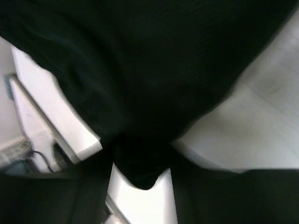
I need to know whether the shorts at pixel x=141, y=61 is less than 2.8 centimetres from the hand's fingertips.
Nope.

